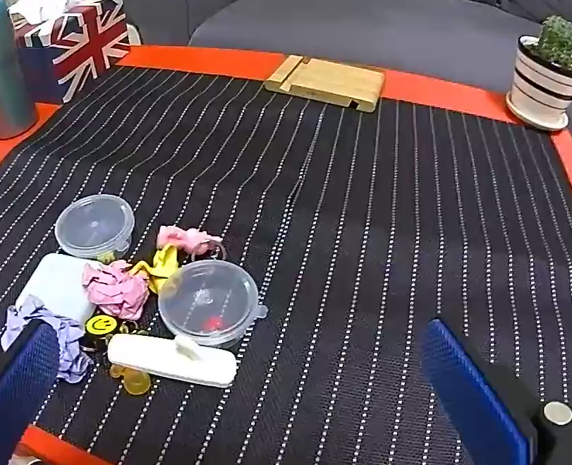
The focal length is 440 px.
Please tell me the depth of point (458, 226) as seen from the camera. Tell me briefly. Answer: The depth is 13.4 inches.
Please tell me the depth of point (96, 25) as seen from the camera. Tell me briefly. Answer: The depth is 18.6 inches.
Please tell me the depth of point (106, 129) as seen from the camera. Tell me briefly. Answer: The depth is 16.7 inches.
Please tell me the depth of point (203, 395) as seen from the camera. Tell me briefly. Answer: The depth is 9.4 inches.
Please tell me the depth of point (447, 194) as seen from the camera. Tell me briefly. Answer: The depth is 14.6 inches.
